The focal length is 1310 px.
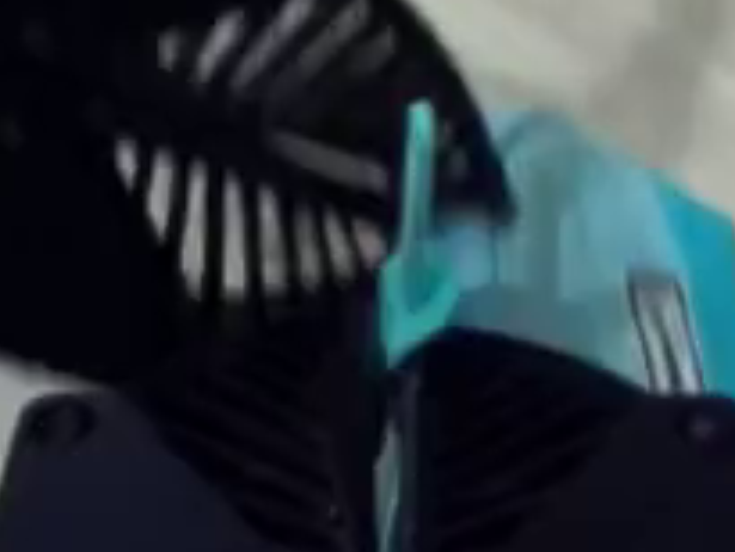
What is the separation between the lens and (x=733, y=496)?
135 millimetres

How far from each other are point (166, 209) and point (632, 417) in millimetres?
88

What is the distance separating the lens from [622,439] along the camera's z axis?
145 mm

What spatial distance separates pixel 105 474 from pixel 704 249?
0.178m

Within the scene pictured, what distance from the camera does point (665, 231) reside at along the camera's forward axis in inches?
10.95

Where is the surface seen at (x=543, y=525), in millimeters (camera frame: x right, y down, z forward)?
(18, 25, 133)

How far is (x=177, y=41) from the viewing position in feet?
0.622

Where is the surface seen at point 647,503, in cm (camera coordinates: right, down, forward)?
(2.9, 2.3, 13.5)

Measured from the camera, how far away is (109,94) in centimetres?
18.7

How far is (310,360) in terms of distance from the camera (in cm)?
16.5

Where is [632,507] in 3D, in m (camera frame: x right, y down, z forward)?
(0.027, 0.024, 0.135)

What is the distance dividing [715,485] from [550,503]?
1.8 centimetres

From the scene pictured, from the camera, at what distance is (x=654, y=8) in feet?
1.083

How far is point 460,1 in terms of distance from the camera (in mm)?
350

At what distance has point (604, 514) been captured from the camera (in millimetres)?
134
